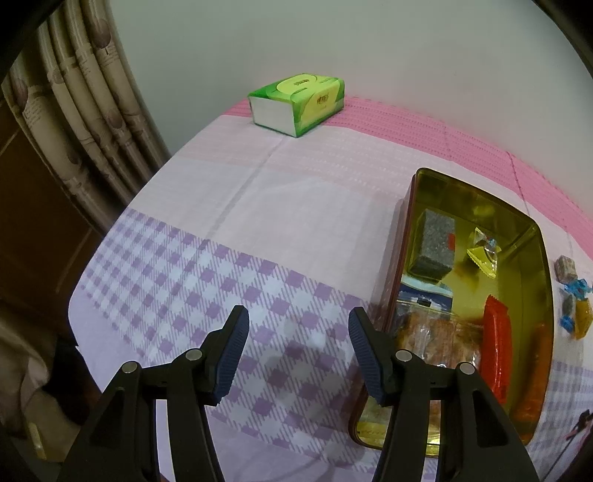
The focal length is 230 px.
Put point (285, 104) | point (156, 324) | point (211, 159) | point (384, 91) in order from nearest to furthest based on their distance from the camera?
point (156, 324), point (285, 104), point (211, 159), point (384, 91)

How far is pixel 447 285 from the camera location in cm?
18.0

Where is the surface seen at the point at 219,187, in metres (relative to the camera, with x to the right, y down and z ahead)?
(-0.097, -0.079, 0.265)

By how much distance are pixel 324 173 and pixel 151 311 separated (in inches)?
9.71

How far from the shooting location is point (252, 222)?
0.23 meters

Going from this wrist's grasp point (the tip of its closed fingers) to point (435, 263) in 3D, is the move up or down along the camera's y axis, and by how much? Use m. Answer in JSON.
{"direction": "up", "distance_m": 0.024}

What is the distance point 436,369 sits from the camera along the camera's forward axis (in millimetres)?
65

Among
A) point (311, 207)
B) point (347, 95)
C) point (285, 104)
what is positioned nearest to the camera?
point (311, 207)

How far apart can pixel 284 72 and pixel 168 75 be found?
0.41m

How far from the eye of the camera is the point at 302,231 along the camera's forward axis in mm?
220

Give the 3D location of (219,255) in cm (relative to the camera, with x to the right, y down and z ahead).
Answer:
(-7.6, 0.4, 21.3)

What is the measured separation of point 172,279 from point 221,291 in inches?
2.36

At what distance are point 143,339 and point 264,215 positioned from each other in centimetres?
18.0

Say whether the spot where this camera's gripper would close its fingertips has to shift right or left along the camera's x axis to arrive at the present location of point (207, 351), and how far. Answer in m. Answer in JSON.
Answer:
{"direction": "left", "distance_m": 0.034}

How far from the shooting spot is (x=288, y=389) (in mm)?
150

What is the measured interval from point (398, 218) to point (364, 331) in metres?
0.17

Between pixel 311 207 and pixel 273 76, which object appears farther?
pixel 273 76

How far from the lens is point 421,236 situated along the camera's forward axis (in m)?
0.18

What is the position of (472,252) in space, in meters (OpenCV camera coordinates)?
(0.170, 0.001, 0.174)

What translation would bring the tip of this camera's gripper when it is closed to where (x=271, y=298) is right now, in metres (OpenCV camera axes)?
(-0.021, 0.005, 0.054)

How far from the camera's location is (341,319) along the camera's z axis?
6.94 inches

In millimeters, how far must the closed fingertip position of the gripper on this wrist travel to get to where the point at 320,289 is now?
62

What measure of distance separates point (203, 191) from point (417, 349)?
27.8 centimetres

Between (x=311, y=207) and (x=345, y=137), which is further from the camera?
(x=345, y=137)

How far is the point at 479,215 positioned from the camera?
197mm

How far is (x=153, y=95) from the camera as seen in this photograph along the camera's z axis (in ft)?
1.81

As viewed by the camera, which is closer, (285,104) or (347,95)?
(285,104)
